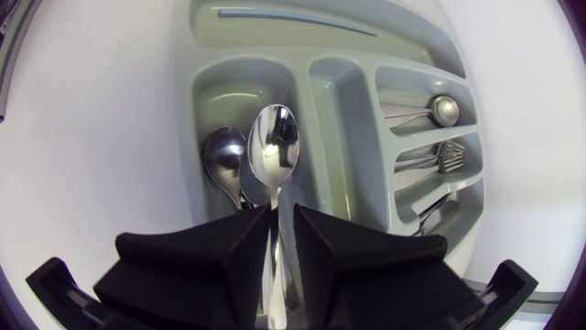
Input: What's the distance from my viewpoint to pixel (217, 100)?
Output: 0.129 metres
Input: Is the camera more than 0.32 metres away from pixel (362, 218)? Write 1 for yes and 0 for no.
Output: 0
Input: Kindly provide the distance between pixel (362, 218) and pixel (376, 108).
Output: 0.079 metres
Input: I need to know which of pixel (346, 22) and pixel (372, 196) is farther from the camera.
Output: pixel (346, 22)
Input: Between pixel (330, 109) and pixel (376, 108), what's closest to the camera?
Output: pixel (376, 108)
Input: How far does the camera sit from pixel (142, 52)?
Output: 0.115 metres
